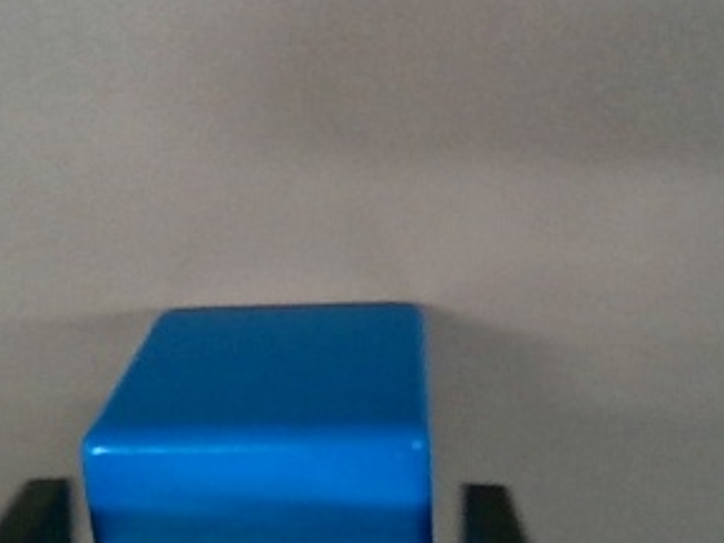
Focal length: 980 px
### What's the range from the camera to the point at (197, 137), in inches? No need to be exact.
Roughly 7 in.

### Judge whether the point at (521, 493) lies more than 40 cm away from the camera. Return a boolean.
False

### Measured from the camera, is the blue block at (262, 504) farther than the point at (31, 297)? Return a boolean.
False

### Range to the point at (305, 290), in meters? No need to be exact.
Its depth is about 0.18 m.

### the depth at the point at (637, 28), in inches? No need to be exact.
The camera is 6 in from the point at (637, 28).

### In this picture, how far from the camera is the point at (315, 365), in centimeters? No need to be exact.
Roughly 16 cm.

